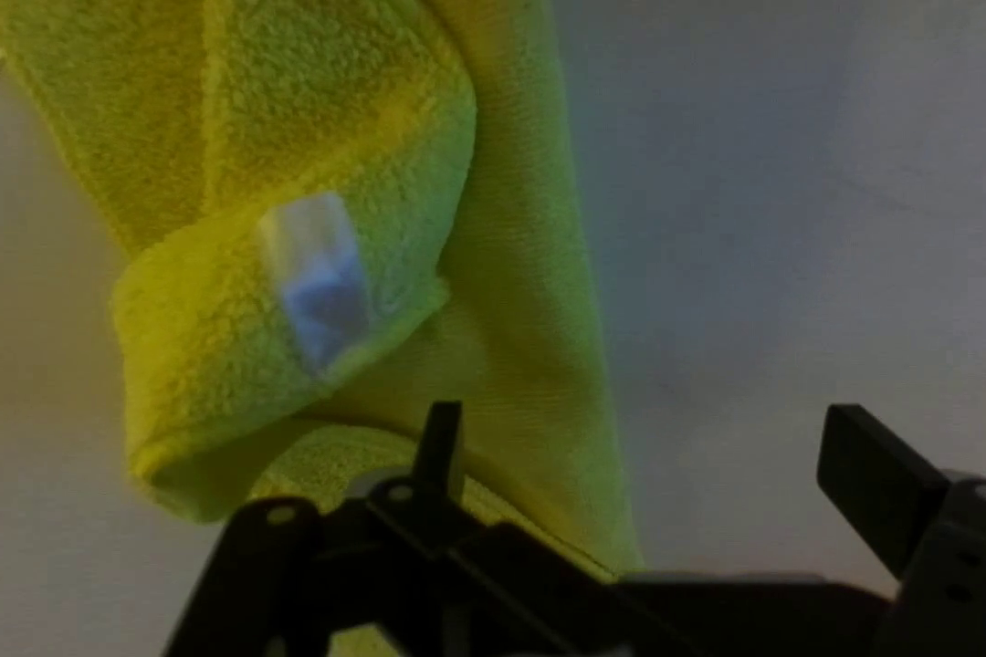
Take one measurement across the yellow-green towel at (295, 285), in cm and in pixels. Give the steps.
True span ≈ 12.4 cm
Opposite edges: (113, 314), (581, 240)
Apparent span = √((581 - 113)² + (314 - 240)²) = 474 px
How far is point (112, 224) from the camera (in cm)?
19.1
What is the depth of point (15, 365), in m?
0.229
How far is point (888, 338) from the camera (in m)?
0.215
